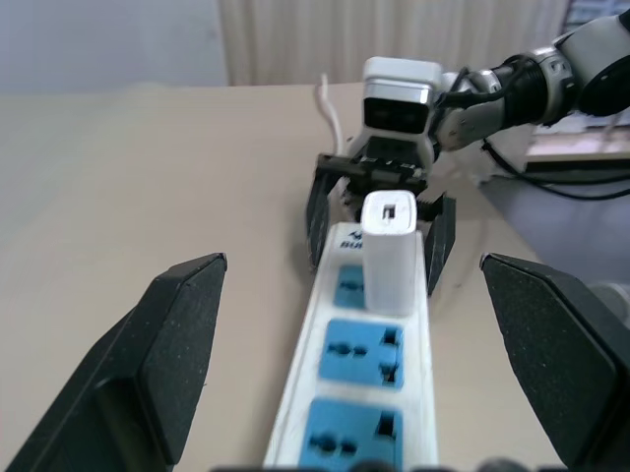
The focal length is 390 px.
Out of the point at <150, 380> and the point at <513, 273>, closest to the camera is the point at <150, 380>.
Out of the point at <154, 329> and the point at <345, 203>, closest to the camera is the point at <154, 329>.
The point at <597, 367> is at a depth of 0.063 m.
